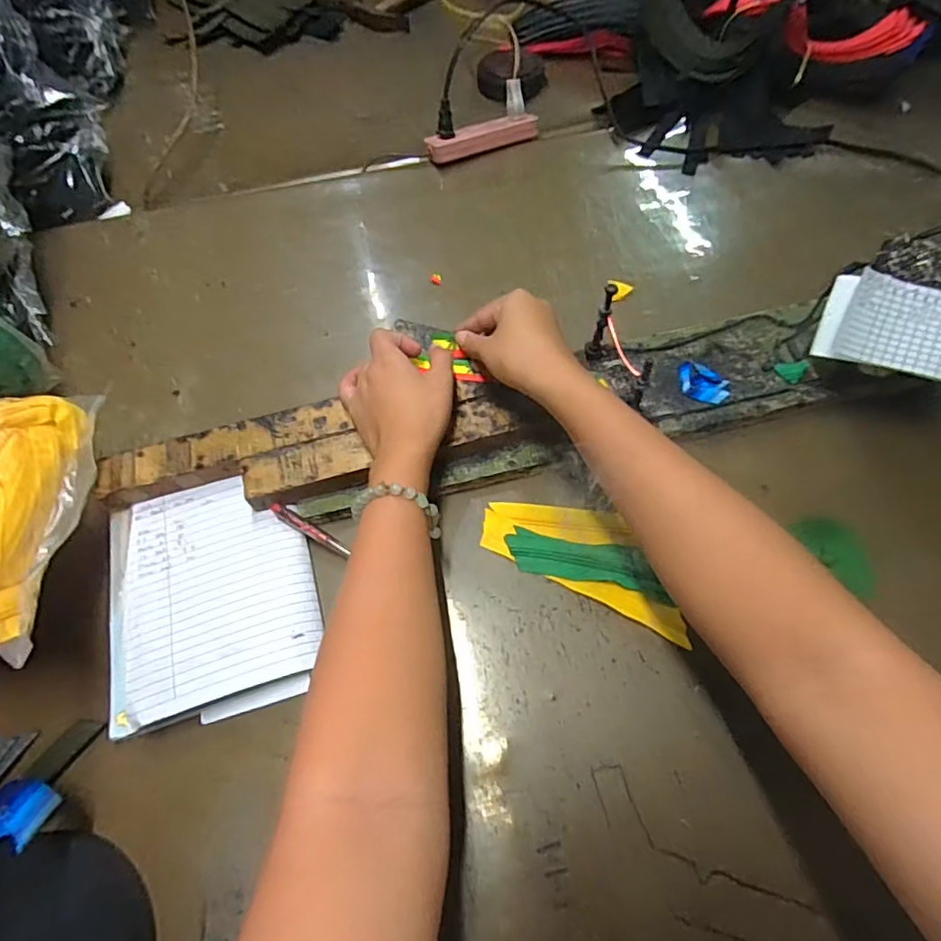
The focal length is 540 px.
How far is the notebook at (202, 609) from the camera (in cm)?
40.8
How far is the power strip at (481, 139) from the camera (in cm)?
68.1
